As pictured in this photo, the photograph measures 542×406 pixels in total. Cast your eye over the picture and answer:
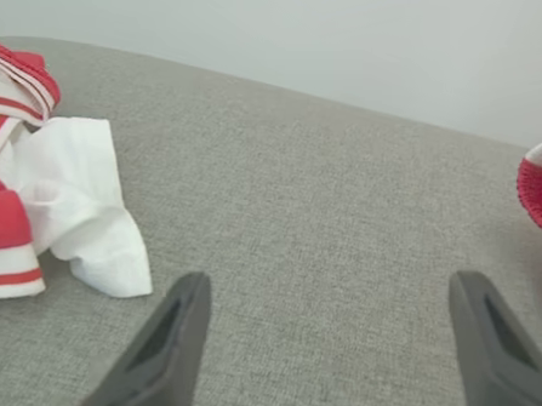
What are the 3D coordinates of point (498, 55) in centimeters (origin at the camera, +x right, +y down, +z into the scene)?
(21.5, -13.9, 55.3)

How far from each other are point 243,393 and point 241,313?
37 mm

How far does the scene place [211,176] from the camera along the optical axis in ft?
1.00

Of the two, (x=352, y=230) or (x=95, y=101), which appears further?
(x=95, y=101)

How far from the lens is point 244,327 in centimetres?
21.8

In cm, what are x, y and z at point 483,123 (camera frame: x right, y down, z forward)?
(21.3, -8.0, 58.4)

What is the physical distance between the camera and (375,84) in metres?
0.59

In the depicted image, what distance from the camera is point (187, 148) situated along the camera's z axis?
33.1cm

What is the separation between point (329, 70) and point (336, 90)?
20 mm

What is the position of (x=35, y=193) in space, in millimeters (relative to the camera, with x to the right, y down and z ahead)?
(-86, -3, 224)

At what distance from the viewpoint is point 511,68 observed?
0.56 m

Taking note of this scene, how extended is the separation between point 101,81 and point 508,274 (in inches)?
11.27

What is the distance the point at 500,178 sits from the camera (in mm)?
348

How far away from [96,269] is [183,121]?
6.28 inches

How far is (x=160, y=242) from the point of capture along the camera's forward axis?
254 millimetres

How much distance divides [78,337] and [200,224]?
0.08 m

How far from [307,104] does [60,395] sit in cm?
27.8

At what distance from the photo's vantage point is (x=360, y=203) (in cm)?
29.8

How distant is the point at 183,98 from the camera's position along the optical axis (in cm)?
39.7
